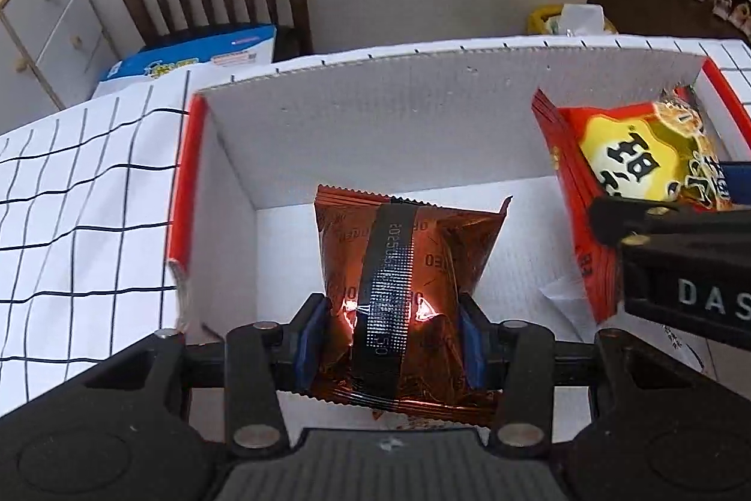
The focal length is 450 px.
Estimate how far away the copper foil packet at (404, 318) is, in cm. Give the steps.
Physical size ≈ 6.5 cm
Edge pixels: (399, 410), (411, 201)
Apparent size = √((411 − 399)² + (410 − 201)²) = 209 px
Distance from the camera = focal length × physical size / apparent size = 450 × 6.5 / 209 = 14.0 cm
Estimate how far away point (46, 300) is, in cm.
23.9
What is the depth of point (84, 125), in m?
0.326
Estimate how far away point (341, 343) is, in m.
0.124
